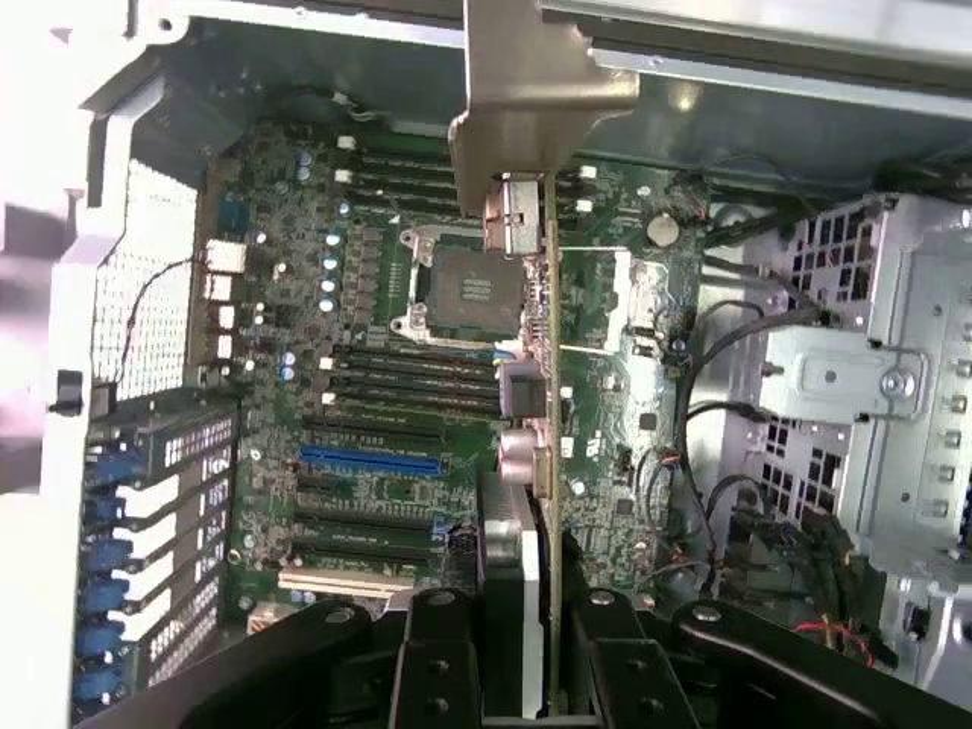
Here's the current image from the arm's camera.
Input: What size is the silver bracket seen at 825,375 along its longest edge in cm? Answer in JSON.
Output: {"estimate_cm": 8.6}
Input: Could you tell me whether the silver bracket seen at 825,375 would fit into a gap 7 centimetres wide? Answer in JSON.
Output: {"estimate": true}
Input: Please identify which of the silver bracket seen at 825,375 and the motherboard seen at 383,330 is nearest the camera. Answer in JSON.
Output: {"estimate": "silver bracket"}
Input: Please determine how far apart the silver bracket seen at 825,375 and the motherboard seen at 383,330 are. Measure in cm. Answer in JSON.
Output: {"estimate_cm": 25.4}
